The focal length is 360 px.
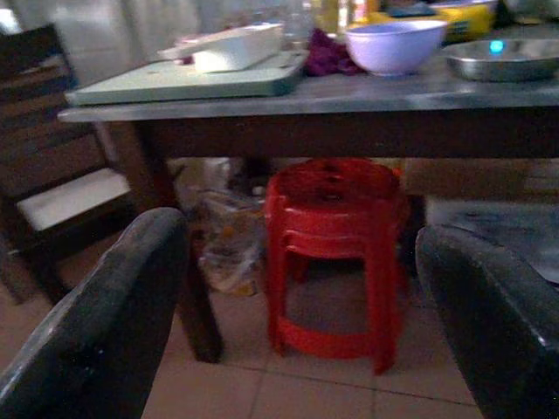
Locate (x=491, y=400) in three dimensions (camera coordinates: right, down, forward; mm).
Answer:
(42, 39, 71)

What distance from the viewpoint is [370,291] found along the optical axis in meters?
0.77

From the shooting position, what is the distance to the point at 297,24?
0.99 meters

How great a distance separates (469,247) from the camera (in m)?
0.08

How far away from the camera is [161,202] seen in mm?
670

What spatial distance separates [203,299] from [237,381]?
0.24 m

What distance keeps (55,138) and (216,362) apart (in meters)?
0.83

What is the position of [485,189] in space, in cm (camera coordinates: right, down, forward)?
(55.3, -5.3, 96.8)

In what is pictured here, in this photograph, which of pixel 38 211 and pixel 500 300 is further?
pixel 38 211

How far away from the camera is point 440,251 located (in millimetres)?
87

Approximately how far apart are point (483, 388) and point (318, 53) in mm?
596

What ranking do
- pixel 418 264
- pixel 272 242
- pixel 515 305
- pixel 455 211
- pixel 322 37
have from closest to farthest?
pixel 515 305
pixel 418 264
pixel 322 37
pixel 272 242
pixel 455 211

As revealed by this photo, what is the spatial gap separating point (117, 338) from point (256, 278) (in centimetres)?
107.8

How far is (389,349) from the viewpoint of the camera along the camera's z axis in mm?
853

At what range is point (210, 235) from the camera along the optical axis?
106.8 cm

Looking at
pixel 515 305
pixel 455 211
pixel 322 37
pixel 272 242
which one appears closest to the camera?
pixel 515 305

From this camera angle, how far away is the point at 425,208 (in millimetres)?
1030

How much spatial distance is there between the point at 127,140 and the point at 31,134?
0.66 metres

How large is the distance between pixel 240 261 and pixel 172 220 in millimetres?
1030

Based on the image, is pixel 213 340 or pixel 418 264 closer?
pixel 418 264

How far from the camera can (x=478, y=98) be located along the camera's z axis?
415 millimetres

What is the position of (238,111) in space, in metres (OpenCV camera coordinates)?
(-0.063, -0.137, 0.494)

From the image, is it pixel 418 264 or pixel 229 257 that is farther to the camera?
pixel 229 257
